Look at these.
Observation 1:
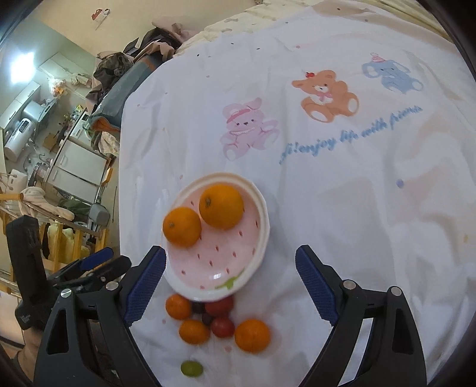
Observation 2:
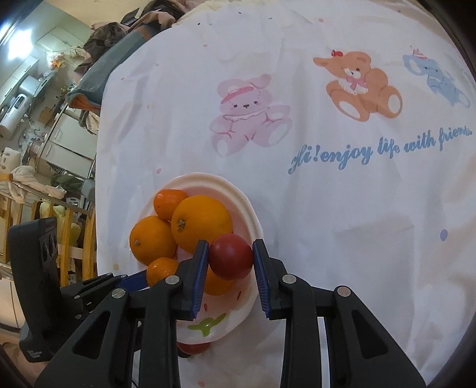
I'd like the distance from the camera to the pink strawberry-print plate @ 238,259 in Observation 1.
9.4 inches, roughly.
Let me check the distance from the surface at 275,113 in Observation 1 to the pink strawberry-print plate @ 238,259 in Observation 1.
Around 9.8 inches.
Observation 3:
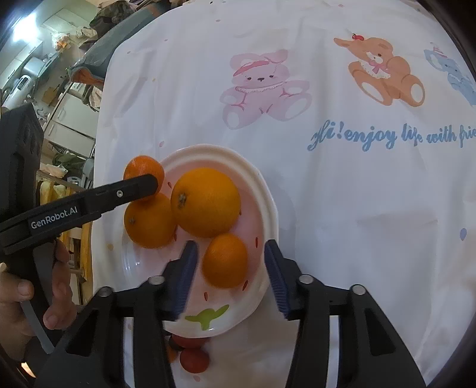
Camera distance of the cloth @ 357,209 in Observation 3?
4.5 inches.
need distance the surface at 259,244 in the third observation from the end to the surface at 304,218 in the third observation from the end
Straight line: 2.5 inches.
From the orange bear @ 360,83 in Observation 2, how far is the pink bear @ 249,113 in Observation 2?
I get 6.1 inches.
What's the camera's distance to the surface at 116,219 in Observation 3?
It's about 9.5 inches away.
